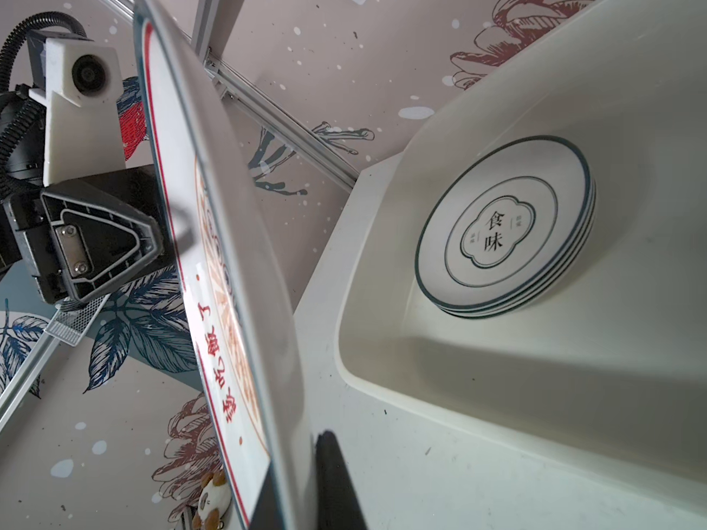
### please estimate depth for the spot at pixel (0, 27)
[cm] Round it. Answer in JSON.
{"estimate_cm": 54}

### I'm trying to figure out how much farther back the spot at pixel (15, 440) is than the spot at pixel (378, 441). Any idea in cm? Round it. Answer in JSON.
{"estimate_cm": 16}

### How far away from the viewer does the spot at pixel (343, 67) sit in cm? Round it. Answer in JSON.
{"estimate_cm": 60}

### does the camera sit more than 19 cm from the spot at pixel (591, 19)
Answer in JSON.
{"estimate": true}

